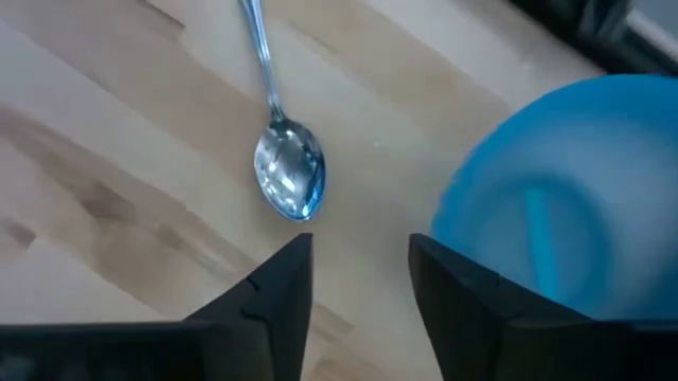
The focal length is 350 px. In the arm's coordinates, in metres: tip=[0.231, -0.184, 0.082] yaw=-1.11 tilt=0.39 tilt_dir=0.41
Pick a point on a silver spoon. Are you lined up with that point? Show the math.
Silver spoon: pixel (286, 168)
Spot straight below the gripper: (350, 226)
Error right in the image ≈ -0.038 m
Error up in the image ≈ 0.034 m
Image right, in the arm's axes = (cos(yaw), sin(yaw)) = (cos(-1.11), sin(-1.11)) = (0.445, -0.896)
Image up, in the arm's axes = (-sin(yaw), cos(yaw)) = (0.896, 0.445)
Move = error right × image right + error up × image up = -0.038 × (0.445, -0.896) + 0.034 × (0.896, 0.445) = (0.014, 0.049) m
Target = tip + move = (0.231, -0.184) + (0.014, 0.049) = (0.245, -0.135) m
Length of the move = √(0.014² + 0.049²) = 0.051 m
Lined up (within 0.02 m)? 0.051 ≥ 0.02, so no
